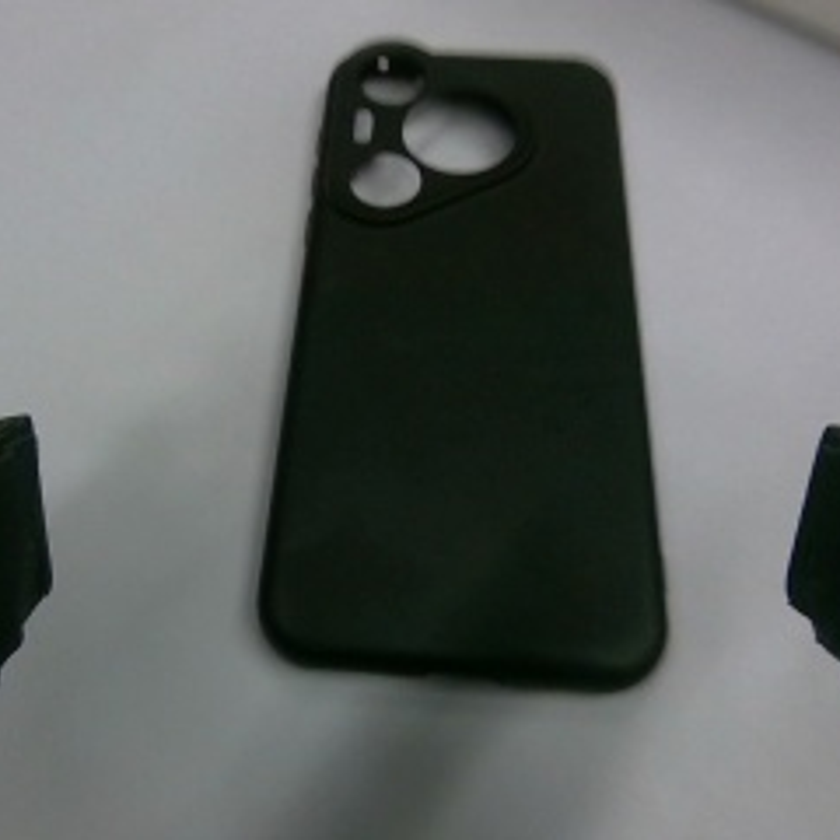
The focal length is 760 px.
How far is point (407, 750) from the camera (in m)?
0.134
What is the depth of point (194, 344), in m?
0.167
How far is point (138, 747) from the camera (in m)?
0.135
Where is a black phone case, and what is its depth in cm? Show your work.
Position in the image: (463, 551)
Endpoints: (294, 349), (643, 378)
Apparent size = √((643 − 294)² + (378 − 349)²) = 350 px
Real size ≈ 7.0 cm
Depth = focal length × real size / apparent size = 760 × 7.0 / 350 = 15.2 cm
